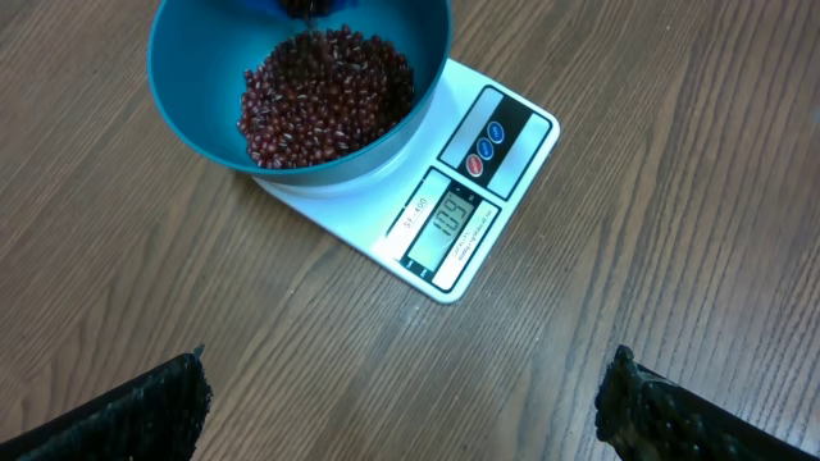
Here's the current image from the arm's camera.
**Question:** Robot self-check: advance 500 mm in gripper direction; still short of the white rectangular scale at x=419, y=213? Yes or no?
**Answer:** no

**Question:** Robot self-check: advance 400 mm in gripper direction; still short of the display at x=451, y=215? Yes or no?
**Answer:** no

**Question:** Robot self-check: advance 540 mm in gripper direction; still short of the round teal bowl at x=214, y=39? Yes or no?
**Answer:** no

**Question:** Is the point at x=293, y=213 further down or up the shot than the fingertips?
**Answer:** The point at x=293, y=213 is further up in the shot.

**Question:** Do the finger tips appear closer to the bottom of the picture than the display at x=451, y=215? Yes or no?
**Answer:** Yes.

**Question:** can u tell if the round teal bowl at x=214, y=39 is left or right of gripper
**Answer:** Going by the photo, left.

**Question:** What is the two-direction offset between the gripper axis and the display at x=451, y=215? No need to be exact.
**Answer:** The in-plane displacement from the gripper axis to the display at x=451, y=215 amounts to 3 cm to the right and 4 cm down.

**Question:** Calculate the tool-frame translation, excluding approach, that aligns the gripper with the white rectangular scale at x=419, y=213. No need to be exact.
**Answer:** Move 1 cm to the right and 4 cm down.

